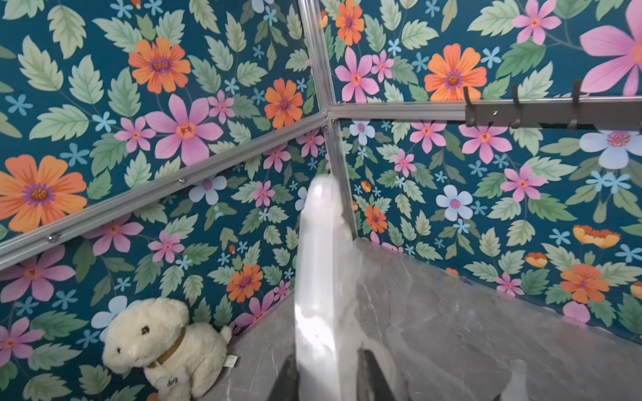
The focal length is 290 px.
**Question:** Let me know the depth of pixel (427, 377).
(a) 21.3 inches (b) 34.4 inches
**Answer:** (a)

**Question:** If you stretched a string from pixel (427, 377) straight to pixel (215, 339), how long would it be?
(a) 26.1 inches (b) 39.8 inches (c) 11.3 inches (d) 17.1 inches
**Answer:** (d)

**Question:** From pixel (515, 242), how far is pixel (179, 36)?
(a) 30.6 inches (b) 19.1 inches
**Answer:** (a)

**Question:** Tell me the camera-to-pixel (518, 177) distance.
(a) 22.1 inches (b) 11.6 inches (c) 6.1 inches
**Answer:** (a)

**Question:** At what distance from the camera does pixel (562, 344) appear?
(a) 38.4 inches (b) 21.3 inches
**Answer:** (b)

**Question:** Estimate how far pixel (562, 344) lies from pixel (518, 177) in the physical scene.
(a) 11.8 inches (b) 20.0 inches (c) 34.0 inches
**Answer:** (a)

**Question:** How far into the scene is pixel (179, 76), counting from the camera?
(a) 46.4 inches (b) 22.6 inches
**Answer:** (b)

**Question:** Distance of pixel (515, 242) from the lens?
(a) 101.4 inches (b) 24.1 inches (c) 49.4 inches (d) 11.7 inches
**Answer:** (b)

